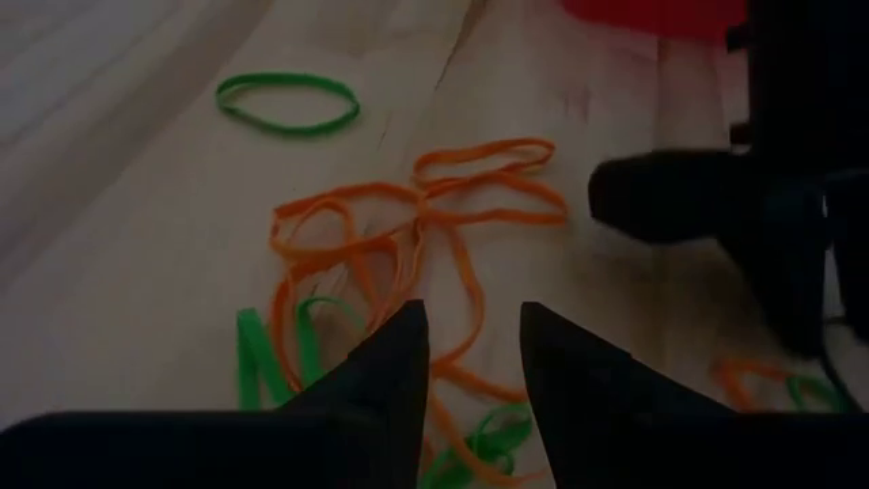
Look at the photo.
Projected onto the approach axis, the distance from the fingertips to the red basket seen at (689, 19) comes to 26.4 centimetres.
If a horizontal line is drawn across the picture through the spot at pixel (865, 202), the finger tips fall below it.
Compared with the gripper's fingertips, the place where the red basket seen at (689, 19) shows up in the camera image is higher.
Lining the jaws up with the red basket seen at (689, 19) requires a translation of 17.4 centimetres right and 10.5 centimetres up.
